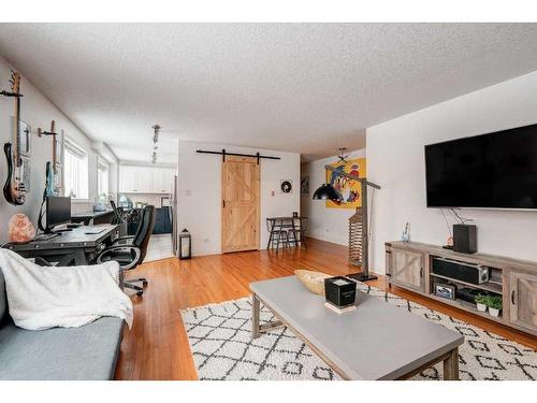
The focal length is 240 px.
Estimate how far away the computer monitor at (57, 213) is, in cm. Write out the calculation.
Edges: (52, 195), (52, 229)
True size ≈ 36.3 cm
Apparent size = 229 - 195 = 34 px
Distance from the camera = focal length · true size / apparent size = 240 · 36.3 / 34 = 256.2 cm
